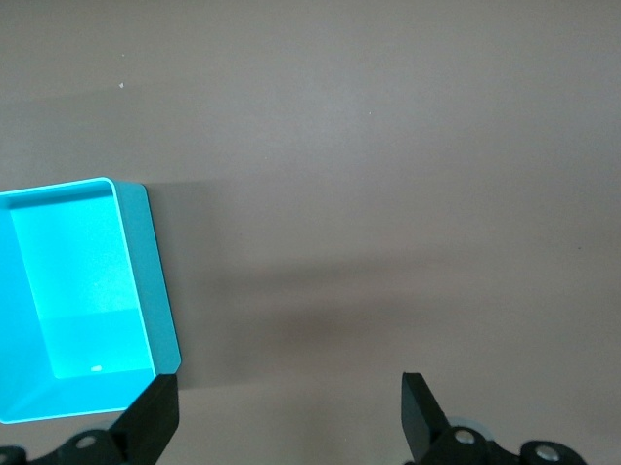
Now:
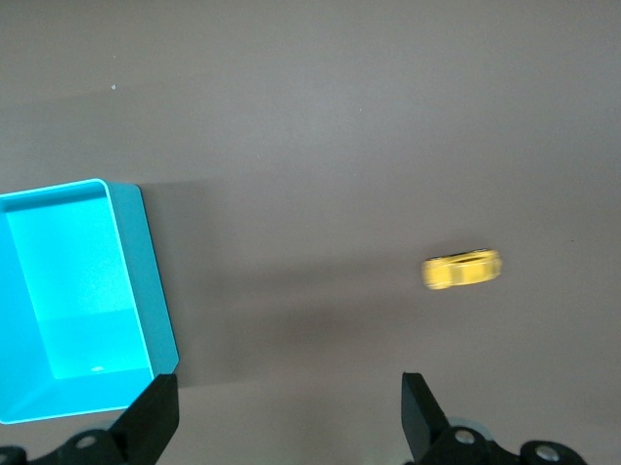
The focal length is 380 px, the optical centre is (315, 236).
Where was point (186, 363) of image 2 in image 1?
[188, 365]
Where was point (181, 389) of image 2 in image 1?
[182, 390]
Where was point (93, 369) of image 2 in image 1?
[93, 369]
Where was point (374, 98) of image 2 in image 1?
[382, 101]
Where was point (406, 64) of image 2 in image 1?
[414, 68]
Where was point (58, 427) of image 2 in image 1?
[58, 427]
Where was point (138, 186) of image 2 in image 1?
[144, 185]
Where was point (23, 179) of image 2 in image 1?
[28, 176]
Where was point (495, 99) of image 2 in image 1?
[502, 104]
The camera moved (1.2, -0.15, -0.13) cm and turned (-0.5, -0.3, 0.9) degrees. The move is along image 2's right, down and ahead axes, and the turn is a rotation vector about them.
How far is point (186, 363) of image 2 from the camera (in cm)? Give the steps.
In image 1: (188, 365)
Lens distortion: small
With the camera's turn undone = (188, 365) rotated by (0.5, 0.3, -0.9) degrees = (193, 363)
Parallax in x = 193 - 186 = 7 px, too small to triangulate
Estimated depth: about 63.1 cm
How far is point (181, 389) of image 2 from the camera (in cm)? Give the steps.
In image 1: (182, 390)
Lens distortion: small
With the camera's turn undone = (182, 390) rotated by (0.5, 0.3, -0.9) degrees = (187, 388)
Parallax in x = 187 - 181 = 6 px, too small to triangulate
Estimated depth: about 64.0 cm
